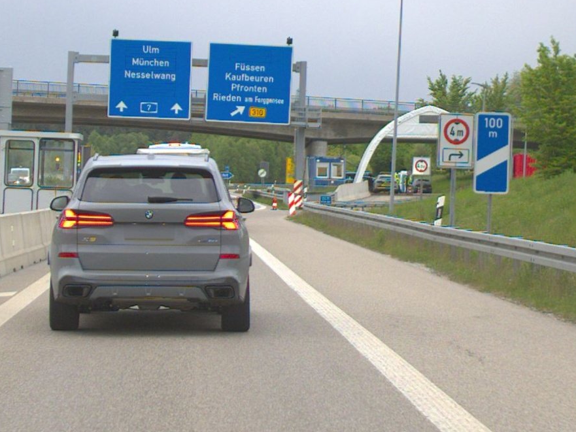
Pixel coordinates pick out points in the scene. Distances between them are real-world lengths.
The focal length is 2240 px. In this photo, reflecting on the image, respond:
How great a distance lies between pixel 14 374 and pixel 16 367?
611 mm

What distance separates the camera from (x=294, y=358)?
19.2 m

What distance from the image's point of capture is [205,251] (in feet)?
68.2

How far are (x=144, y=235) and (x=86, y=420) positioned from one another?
6.60 m

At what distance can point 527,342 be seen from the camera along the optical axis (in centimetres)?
2113

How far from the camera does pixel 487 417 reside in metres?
14.6

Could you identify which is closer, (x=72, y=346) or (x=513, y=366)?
(x=513, y=366)

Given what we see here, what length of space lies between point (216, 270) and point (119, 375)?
11.6 feet

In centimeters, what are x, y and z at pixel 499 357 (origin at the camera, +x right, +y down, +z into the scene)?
(184, 123, 1957)

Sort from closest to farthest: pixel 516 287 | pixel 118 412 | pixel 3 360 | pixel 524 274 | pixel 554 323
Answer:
pixel 118 412 < pixel 3 360 < pixel 554 323 < pixel 516 287 < pixel 524 274

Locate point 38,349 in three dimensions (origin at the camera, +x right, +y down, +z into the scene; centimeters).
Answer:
(-217, 116, 1950)

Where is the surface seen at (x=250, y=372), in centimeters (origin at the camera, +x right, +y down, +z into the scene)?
(-30, 123, 1774)

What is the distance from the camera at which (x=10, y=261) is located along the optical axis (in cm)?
3332

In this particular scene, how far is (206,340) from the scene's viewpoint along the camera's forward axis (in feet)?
69.3

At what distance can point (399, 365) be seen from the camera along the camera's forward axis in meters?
18.6

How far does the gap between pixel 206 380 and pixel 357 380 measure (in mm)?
1156

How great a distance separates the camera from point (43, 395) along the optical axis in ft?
51.4

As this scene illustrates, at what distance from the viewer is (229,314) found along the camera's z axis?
2166 cm

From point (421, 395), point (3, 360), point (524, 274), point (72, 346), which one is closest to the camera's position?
point (421, 395)

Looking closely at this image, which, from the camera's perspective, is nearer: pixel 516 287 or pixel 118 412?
pixel 118 412

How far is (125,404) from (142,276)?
18.4ft

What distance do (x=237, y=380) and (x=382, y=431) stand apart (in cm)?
353
